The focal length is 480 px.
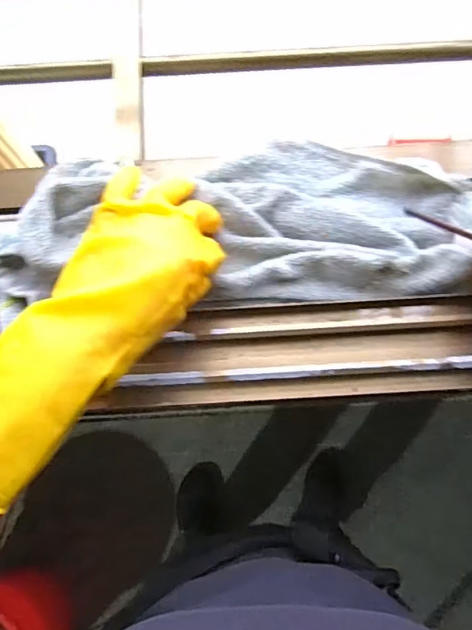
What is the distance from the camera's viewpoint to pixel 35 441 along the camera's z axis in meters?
0.269

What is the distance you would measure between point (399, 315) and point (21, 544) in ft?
4.593

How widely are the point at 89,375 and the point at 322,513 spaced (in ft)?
3.571

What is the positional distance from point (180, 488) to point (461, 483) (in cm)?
74.0

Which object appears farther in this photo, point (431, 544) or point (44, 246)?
point (431, 544)

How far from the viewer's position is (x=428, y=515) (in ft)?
4.234

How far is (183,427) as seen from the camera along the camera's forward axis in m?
1.333

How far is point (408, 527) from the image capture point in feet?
4.227

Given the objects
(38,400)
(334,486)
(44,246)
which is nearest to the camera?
(38,400)

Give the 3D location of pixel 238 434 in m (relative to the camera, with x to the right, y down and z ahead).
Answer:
(0.007, 0.325, 1.314)

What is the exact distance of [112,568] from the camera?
4.864 ft

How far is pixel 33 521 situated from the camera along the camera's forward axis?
1409 millimetres

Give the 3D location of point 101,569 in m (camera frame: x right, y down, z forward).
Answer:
(-0.405, 0.764, 1.471)

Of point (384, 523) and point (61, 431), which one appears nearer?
point (61, 431)

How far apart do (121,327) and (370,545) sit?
47.90 inches

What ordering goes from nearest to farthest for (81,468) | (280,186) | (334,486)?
(280,186) → (334,486) → (81,468)

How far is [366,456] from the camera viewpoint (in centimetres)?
126.6

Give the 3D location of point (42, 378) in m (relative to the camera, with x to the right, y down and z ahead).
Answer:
(-0.109, 0.035, 0.273)

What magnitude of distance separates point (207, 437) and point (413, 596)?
668mm

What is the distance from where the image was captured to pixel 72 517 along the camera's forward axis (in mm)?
1471

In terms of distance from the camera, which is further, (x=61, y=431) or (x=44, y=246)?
(x=44, y=246)

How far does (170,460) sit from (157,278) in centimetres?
112.9

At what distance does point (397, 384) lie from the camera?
36.4cm
